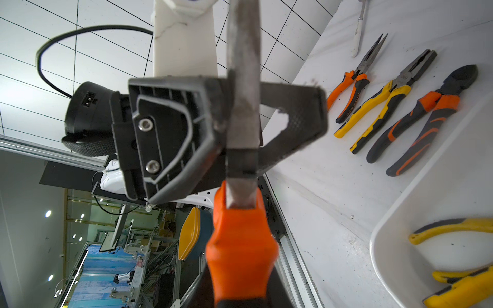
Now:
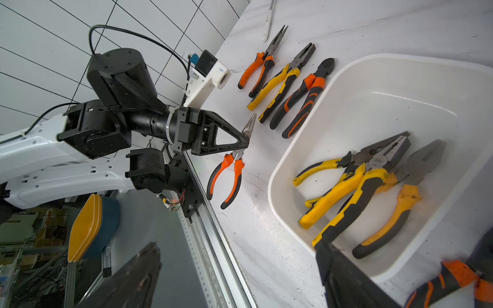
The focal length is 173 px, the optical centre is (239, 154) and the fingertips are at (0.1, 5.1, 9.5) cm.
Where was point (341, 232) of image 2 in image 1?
out of view
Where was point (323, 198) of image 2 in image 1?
[471, 278]
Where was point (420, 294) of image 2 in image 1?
out of view
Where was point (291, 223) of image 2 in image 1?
[408, 300]
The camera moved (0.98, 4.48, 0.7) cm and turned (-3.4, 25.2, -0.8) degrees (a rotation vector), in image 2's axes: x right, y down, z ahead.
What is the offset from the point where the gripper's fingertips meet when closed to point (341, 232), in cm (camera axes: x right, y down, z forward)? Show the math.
Match in image 1: out of view, so can't triangulate
Depth ≈ 20.5 cm
Right of the camera ≈ 12.2 cm
Down from the camera ≈ 8.6 cm
From the fingertips = (right, down, depth) - fingertips = (12.2, 8.6, 20.5) - (0.1, 5.1, 9.5) = (12.1, 3.5, 11.0) cm
Would closing now pinch that exact spot? no
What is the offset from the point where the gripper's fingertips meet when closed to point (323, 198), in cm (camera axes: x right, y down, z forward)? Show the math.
Match in image 1: (471, 278)
Lens distortion: small, but non-square pixels can throw off triangulation
Depth ≈ 24.7 cm
Right of the camera ≈ 12.1 cm
Down from the camera ≈ 5.9 cm
From the fingertips = (right, down, depth) - fingertips = (12.1, 5.9, 24.7) - (0.1, 5.1, 9.5) = (12.0, 0.8, 15.2) cm
Would closing now pinch that exact spot? no
